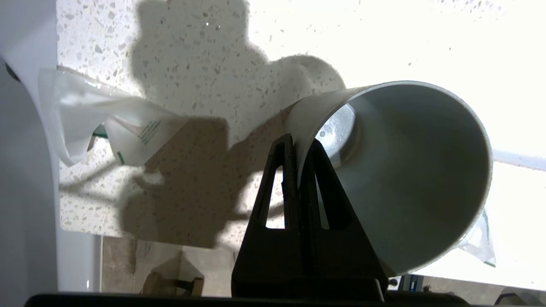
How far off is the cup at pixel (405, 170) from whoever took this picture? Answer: 15.3 centimetres
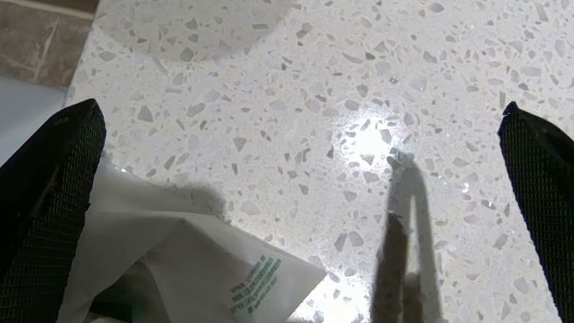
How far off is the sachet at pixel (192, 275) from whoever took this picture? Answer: 13.3 centimetres
